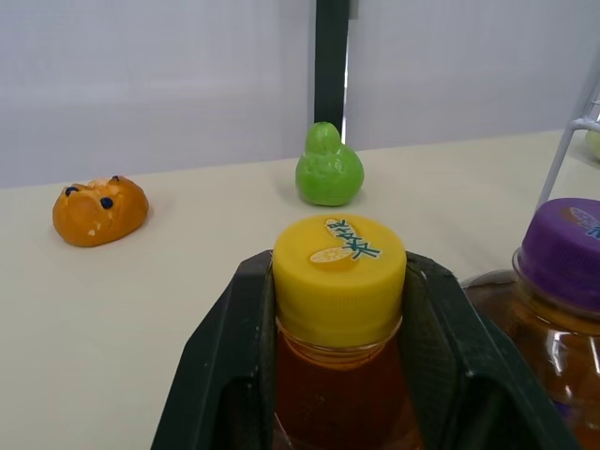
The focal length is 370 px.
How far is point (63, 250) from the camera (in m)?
0.336
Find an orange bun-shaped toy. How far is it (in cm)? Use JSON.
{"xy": [100, 209], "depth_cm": 33.2}
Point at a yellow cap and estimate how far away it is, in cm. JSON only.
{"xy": [339, 274], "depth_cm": 7.7}
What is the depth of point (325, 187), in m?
0.387
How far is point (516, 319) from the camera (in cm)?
8.7
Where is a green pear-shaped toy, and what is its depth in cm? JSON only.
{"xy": [328, 166], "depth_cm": 38.3}
